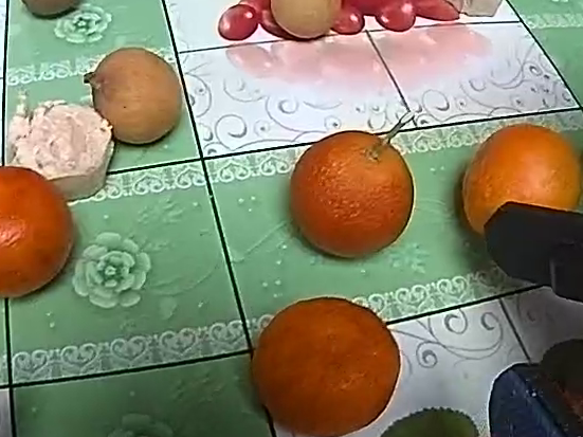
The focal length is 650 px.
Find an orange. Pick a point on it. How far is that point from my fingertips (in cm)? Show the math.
Where the fingertips would meet: pixel (231, 356), depth ≈ 13.1 cm
Orange: pixel (325, 363), depth ≈ 12.5 cm
Forward = object depth - fingertip depth = 12.5 - 13.1 = -0.6 cm
Right of the fingertips ≈ 1.9 cm
Down from the fingertips ≈ 0.0 cm
Total distance = √(forward² + right² + down²) = √((-0.6)² + 1.9² + 0.0²) = 2.0 cm
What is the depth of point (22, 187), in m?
0.149
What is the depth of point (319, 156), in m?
0.155
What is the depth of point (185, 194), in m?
0.180
